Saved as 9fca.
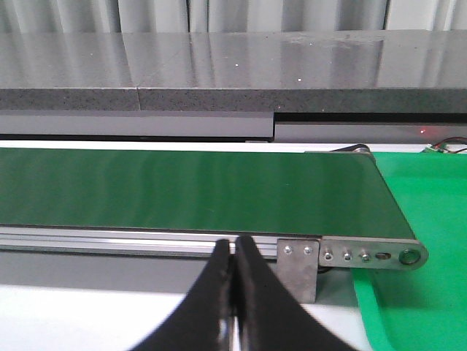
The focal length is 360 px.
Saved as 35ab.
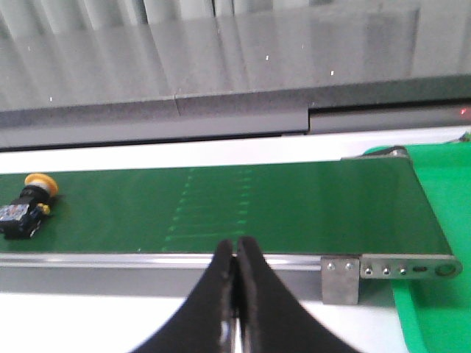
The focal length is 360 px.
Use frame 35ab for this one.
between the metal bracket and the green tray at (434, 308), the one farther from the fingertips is the green tray.
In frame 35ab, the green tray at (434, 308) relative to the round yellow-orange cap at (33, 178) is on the right.
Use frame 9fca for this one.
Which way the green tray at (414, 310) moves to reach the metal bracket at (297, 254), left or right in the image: left.
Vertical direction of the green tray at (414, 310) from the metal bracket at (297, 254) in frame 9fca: down
